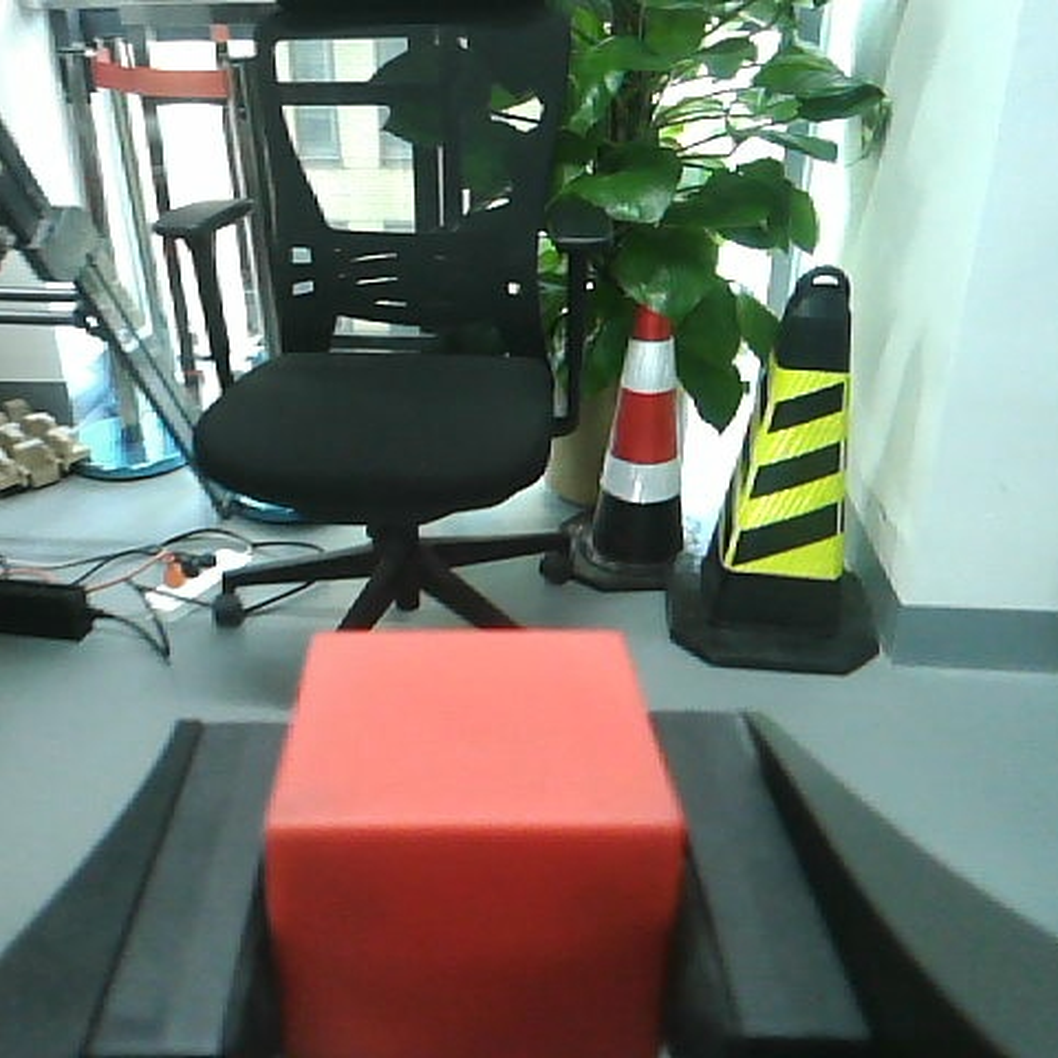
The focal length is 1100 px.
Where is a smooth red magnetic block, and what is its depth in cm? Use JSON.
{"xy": [479, 832], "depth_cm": 8.1}
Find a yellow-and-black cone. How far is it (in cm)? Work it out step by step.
Position in the image: (624, 549)
Endpoints: (612, 589), (675, 373)
Apparent span = √((675 − 612)² + (589 − 373)²) = 225 px
Real span ≈ 40.3 cm
Depth = focal length × real span / apparent span = 1100 × 40.3 / 225 = 197.0 cm
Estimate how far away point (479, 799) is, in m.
0.08
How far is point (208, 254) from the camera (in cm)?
163.2
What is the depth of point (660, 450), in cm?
194.8
